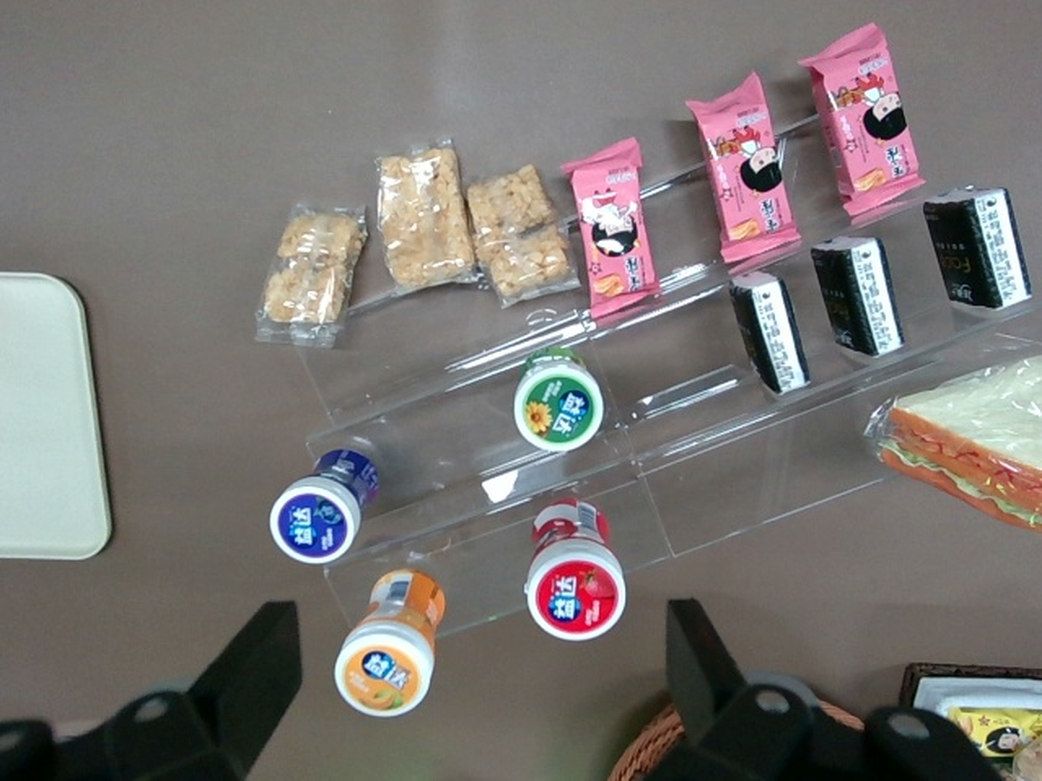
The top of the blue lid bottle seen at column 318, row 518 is 169 millimeters above the table.
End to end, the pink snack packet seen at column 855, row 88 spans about 120 millimeters.
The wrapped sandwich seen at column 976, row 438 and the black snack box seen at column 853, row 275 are 119 millimeters apart.
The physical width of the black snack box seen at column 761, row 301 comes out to 35 millimeters.
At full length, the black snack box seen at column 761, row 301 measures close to 82 millimeters.
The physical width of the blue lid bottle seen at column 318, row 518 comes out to 49 millimeters.
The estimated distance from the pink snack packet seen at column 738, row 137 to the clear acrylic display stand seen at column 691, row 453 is 266 millimeters.
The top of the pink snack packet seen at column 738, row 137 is 67 millimeters above the table.
